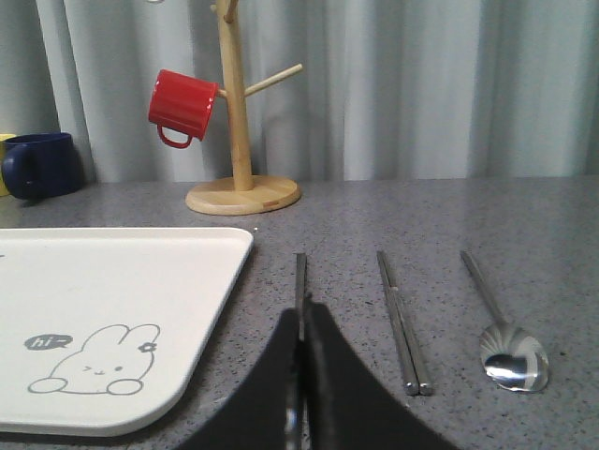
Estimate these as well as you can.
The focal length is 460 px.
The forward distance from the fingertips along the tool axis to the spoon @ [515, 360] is 129 millimetres.
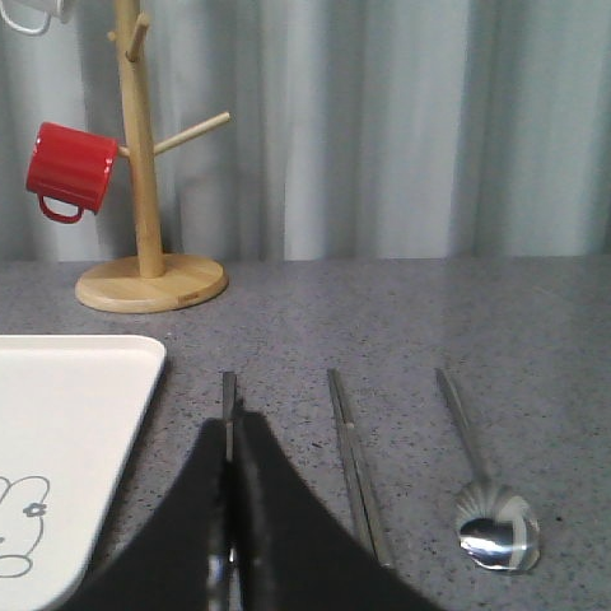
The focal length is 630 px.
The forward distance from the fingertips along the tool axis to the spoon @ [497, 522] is 143 millimetres.
